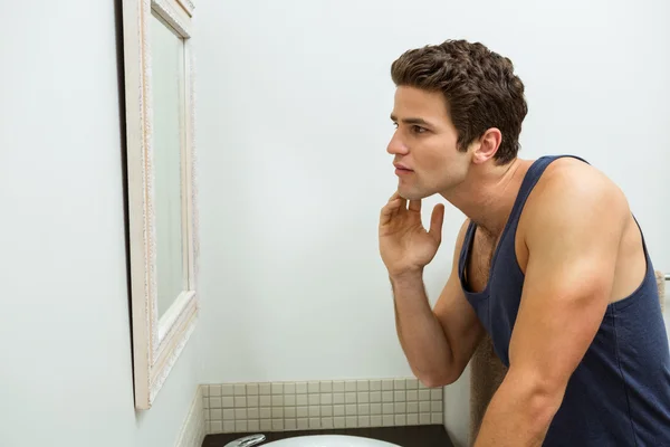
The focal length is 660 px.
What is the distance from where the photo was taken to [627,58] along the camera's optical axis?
1.83m

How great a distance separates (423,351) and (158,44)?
884 mm

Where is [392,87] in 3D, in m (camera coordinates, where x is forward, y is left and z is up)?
(1.77, -0.15, 0.36)

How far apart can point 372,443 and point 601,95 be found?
113cm

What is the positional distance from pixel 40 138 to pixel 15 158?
0.23 feet

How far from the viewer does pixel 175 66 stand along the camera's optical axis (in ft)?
4.93

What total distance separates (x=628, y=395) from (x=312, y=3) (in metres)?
1.21

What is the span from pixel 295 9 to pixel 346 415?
1.13m

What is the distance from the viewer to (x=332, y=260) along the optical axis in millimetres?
1831

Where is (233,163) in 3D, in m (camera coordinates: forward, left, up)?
(1.78, 0.27, 0.16)

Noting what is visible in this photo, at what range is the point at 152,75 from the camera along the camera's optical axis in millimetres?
1181

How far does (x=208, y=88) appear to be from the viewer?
1.75m

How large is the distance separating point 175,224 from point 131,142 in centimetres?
50

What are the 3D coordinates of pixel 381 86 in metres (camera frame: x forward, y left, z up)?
(1.77, -0.12, 0.37)

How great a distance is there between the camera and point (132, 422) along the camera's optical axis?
3.52 ft

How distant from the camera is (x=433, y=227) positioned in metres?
1.49

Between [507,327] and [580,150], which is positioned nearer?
[507,327]

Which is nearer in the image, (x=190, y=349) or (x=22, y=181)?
(x=22, y=181)

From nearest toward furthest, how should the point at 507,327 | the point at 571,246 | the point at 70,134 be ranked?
the point at 70,134 < the point at 571,246 < the point at 507,327

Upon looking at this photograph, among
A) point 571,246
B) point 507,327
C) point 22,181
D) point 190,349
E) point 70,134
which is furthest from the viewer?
point 190,349

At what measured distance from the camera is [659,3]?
183 cm

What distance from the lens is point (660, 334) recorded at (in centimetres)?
116

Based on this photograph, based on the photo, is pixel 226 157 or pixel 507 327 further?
pixel 226 157
